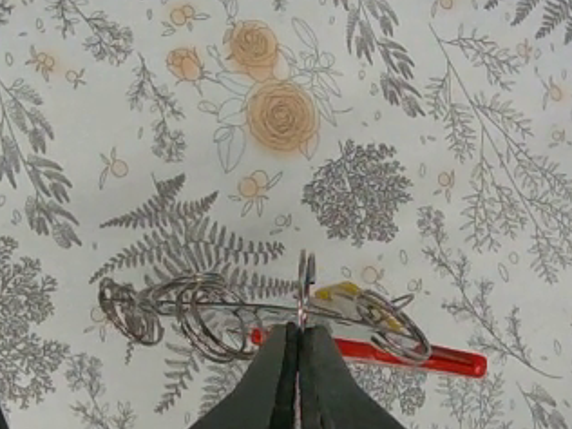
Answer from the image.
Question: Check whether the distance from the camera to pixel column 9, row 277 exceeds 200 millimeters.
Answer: yes

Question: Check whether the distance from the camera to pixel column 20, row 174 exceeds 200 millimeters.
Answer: yes

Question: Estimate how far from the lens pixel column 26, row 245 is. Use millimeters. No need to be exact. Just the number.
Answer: 344

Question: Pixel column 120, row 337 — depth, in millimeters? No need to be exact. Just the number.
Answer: 348

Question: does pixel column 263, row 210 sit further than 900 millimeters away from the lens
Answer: no

